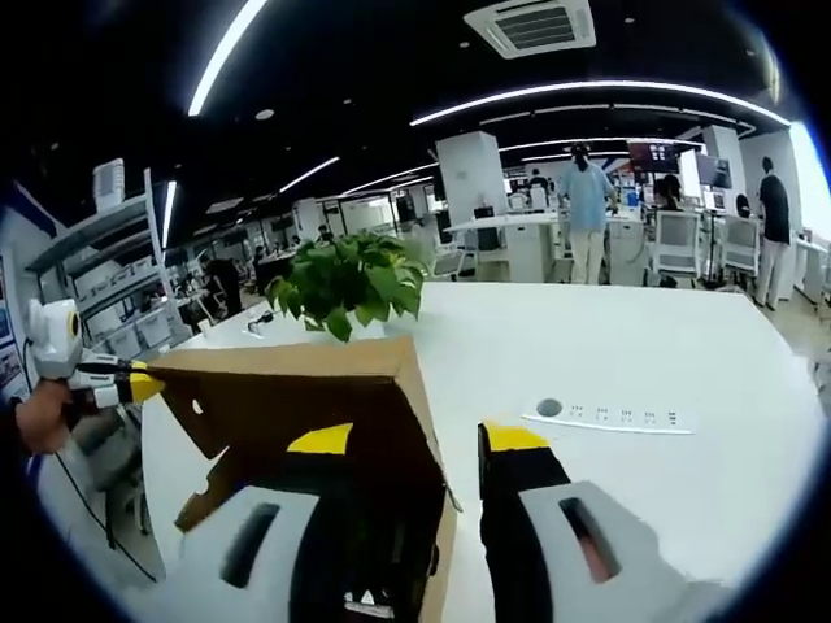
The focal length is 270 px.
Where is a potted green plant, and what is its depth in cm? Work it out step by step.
Pixel: (361, 275)
Edges: (339, 239), (353, 323)
Size in the image = √((353 - 339)² + (323 - 239)²) = 85 px
True size ≈ 18.2 cm
Distance from the camera = focal length · true size / size in the image = 270 · 18.2 / 85 = 57.8 cm
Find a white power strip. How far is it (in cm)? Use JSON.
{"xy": [604, 418], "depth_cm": 30.8}
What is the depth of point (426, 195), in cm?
554.6
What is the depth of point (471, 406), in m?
0.417
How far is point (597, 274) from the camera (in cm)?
219.7
